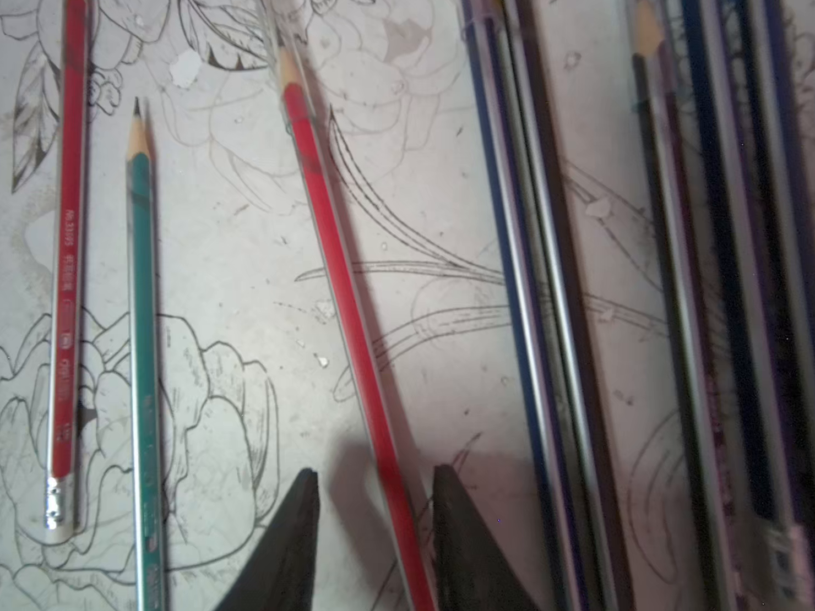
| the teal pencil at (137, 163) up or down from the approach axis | up |
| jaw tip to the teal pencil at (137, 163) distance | 115 millimetres |
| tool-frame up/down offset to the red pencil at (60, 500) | 22 millimetres down |
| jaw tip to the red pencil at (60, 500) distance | 102 millimetres |
